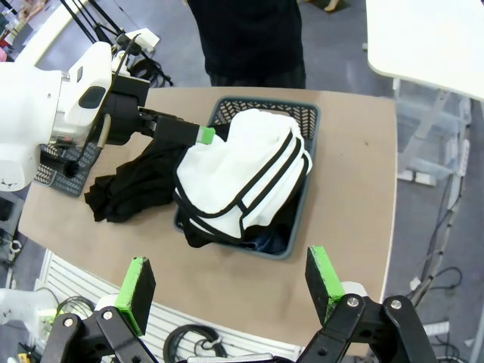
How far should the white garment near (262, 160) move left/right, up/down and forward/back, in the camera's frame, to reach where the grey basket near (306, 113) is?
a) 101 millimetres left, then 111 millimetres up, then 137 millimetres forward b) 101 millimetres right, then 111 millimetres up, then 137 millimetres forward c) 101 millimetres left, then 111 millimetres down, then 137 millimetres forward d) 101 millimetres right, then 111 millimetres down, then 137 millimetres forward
b
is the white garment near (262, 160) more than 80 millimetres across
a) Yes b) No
a
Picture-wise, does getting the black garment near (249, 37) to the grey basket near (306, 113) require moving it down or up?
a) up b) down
b
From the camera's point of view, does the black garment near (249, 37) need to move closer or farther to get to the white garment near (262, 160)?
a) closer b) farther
a
